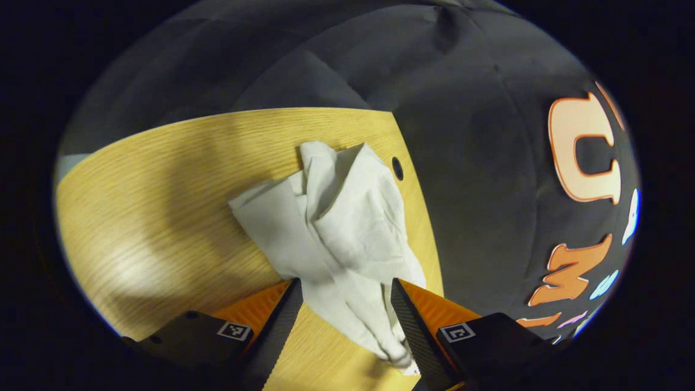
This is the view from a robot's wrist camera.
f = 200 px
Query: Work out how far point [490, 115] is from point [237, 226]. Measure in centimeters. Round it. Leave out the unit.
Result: 50
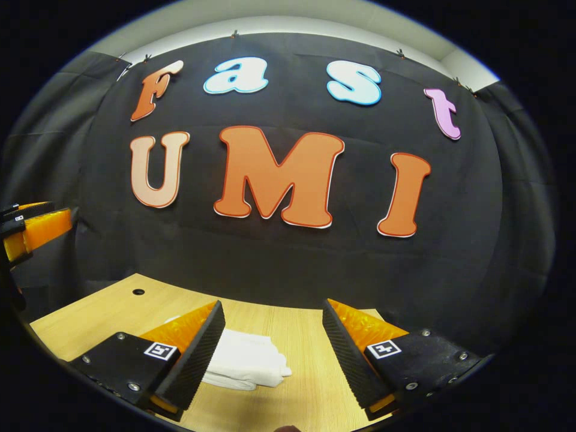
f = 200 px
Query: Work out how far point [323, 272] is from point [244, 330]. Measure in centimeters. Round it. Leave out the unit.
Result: 35
